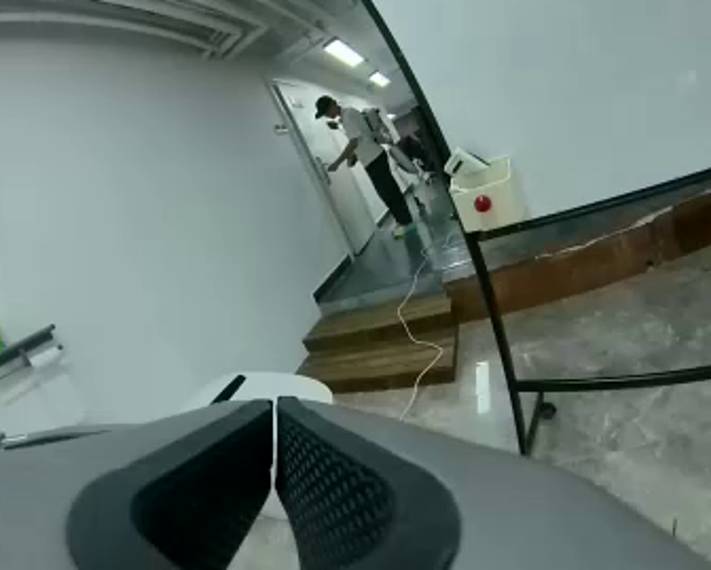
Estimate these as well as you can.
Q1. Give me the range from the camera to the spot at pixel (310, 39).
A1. Maybe 280 centimeters.

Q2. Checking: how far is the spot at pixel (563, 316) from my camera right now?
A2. The camera is 163 centimeters from the spot at pixel (563, 316).

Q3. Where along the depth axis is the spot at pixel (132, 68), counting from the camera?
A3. Depth: 131 centimeters.

